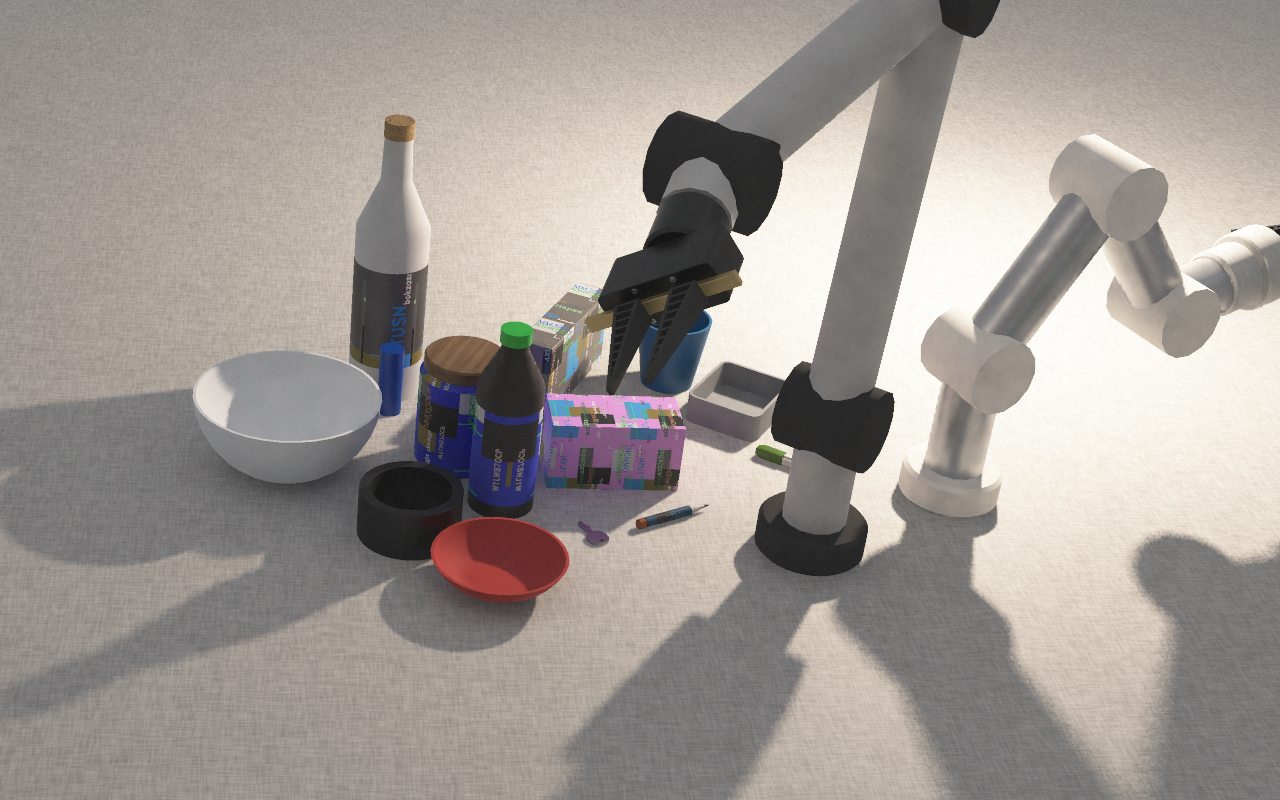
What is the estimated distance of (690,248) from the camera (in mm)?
1489

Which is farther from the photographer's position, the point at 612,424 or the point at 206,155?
the point at 206,155

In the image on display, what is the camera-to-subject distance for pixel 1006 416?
86.48 inches

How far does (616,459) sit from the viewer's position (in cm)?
194.6

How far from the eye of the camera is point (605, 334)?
2257mm

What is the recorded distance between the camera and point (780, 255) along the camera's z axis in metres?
2.51

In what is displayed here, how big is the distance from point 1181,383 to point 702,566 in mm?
760

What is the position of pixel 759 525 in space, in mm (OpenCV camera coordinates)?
(115, 121, 1888)

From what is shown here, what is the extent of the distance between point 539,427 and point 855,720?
0.42m

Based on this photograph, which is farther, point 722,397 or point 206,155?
point 206,155

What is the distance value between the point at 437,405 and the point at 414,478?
80mm

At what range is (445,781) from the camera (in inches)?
61.10

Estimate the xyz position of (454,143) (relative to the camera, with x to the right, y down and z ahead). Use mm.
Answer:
(-255, -353, 2704)

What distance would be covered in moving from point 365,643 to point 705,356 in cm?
67.7

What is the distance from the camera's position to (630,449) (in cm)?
194.2

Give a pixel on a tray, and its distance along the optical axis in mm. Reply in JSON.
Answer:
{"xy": [734, 401], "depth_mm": 2147}

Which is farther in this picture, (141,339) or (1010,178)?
(1010,178)

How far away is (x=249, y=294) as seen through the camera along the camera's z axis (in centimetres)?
224.0

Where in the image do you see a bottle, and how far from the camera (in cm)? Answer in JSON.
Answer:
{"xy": [507, 428], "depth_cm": 184.2}
